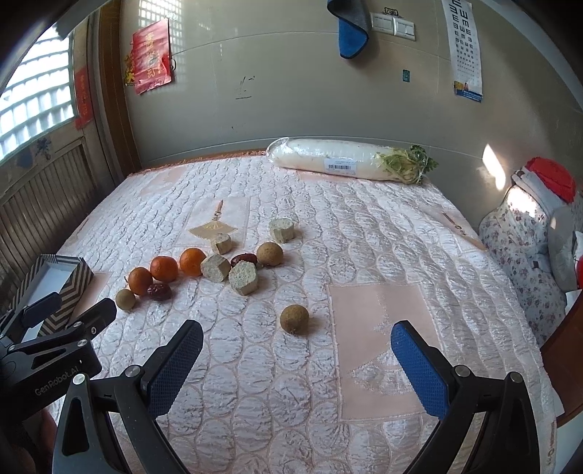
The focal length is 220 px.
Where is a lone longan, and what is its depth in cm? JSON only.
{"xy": [294, 318], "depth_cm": 18.0}
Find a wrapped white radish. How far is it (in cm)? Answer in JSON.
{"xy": [342, 164], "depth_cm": 38.6}
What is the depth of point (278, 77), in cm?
55.5
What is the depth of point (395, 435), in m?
0.12
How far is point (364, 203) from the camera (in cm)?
34.5
